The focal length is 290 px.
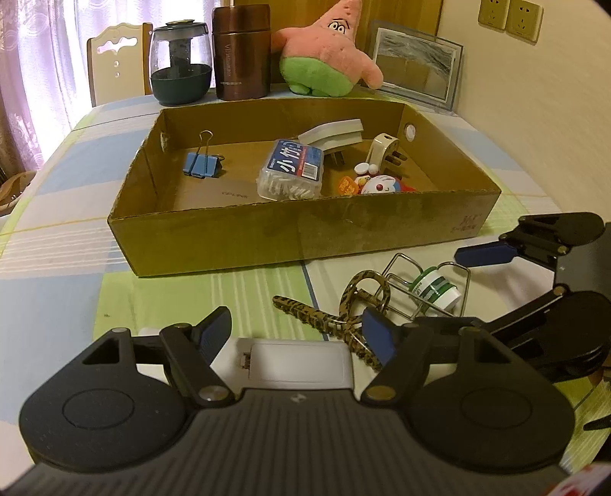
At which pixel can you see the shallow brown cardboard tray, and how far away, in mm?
(305,232), 208 mm

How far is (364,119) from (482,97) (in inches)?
14.13

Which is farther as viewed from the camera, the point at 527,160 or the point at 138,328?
the point at 527,160

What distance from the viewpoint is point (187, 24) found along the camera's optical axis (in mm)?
374

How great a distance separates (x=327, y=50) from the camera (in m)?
0.434

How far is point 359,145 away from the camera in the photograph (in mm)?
382

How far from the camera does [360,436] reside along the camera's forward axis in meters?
0.045

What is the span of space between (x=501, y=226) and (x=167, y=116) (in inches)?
17.46

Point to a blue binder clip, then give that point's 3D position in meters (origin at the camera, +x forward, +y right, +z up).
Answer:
(202, 164), at (0.302, -0.108, 0.088)

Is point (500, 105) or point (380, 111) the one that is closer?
point (380, 111)

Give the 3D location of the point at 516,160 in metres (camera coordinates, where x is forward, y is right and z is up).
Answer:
(0.425, 0.436, 0.164)

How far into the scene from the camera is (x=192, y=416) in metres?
0.049

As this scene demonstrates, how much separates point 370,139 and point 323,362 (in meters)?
0.342

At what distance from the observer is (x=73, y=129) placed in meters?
0.410

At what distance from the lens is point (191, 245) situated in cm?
19.4

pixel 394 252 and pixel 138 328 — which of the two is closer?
pixel 138 328

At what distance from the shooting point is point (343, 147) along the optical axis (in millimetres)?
321

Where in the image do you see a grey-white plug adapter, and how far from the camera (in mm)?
(336, 137), 301 mm

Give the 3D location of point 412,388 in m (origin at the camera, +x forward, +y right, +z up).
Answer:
(0.064, 0.030, -0.038)

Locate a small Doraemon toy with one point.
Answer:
[376, 186]

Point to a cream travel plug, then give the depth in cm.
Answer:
(386,152), 29.6 cm

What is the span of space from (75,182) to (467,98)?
2.547ft
